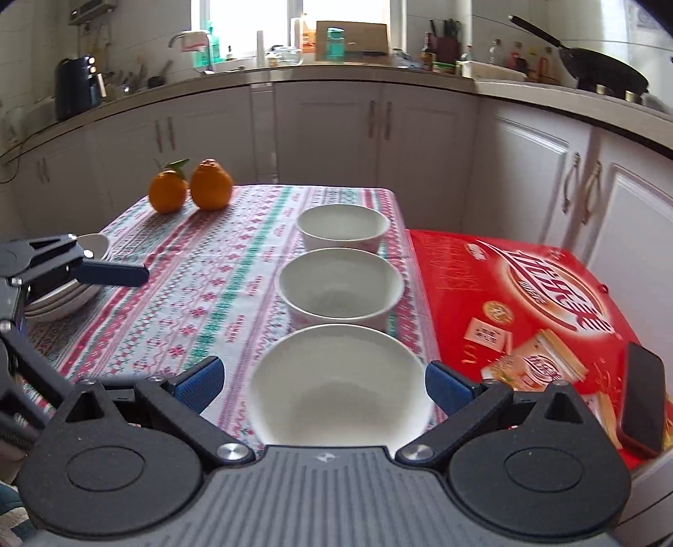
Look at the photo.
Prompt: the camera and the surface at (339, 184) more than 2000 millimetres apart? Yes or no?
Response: No

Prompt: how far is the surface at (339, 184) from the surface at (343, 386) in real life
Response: About 1062 millimetres.

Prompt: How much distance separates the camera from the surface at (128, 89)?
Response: 1090 millimetres or so.

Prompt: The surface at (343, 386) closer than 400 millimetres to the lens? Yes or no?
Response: Yes

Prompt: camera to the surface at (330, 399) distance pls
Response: I'd estimate 213 millimetres.

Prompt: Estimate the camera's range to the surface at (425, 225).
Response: The surface at (425, 225) sits about 1251 millimetres away.

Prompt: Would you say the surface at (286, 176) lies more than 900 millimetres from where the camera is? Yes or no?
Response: Yes

